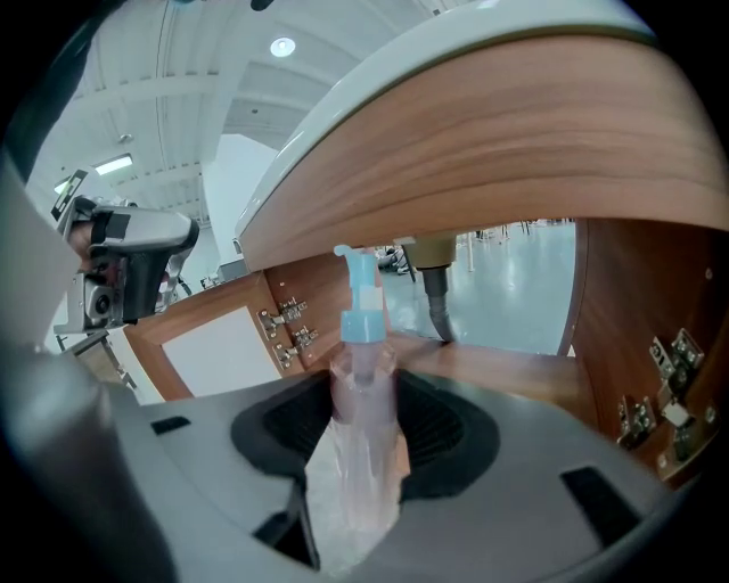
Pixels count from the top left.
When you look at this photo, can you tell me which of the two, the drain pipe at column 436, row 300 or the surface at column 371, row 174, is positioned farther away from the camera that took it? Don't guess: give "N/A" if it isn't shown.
The drain pipe at column 436, row 300

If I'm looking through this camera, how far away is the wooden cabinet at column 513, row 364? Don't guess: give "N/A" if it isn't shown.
9.3 inches

